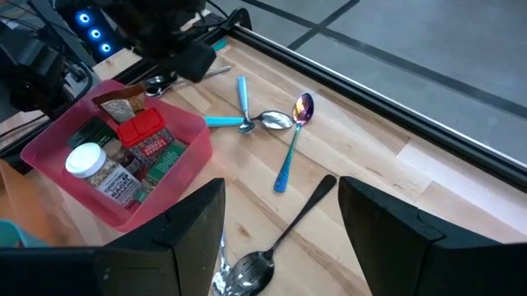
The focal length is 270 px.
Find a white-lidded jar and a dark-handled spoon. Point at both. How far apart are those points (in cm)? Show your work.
White-lidded jar: at (92, 167), depth ≈ 32.1 cm
Dark-handled spoon: at (251, 272), depth ≈ 31.2 cm
Gap across the image ≈ 22.8 cm
Depth gap = 32.1 − 31.2 = 0.9 cm
Straight-line distance = √(gap across the image² + depth gap²) = √(22.8² + 0.9²) = 22.8 cm
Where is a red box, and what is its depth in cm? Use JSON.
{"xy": [44, 153], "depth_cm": 43.6}
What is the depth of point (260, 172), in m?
0.404
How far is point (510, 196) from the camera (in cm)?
32.9
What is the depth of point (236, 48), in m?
0.584
